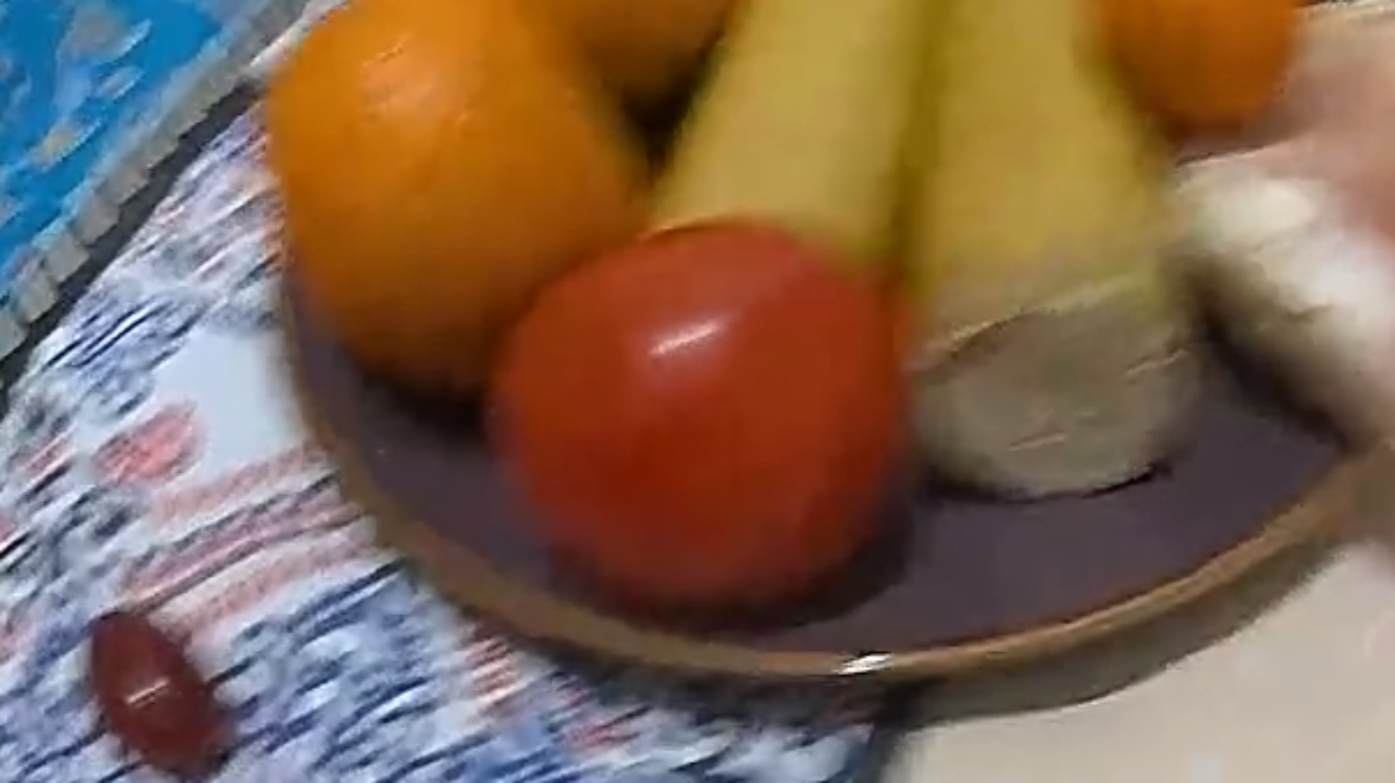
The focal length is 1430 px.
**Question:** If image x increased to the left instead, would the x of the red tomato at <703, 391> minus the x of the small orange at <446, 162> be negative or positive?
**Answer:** negative

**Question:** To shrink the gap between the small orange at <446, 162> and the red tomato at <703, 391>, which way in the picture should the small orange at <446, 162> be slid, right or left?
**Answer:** right

